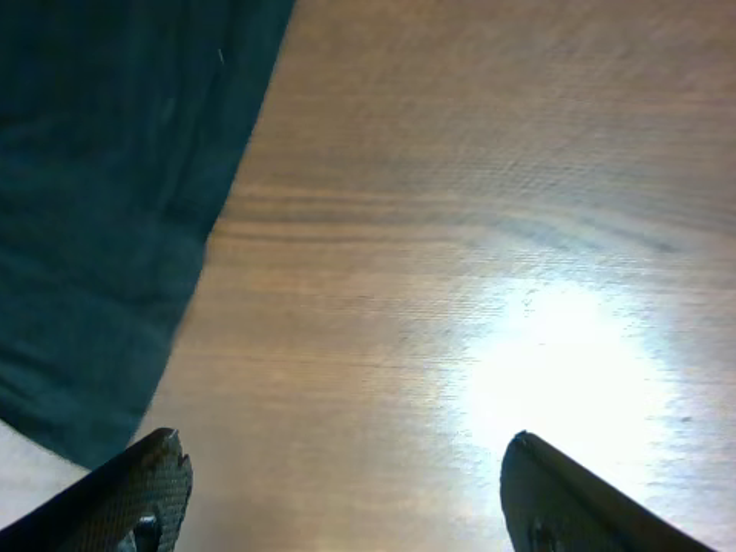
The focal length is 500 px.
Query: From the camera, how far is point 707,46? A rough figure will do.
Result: 212 mm.
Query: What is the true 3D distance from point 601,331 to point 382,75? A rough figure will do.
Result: 173 mm.
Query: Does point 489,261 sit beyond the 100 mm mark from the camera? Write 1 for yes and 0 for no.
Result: 1
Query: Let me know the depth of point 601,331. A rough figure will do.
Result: 267 mm.
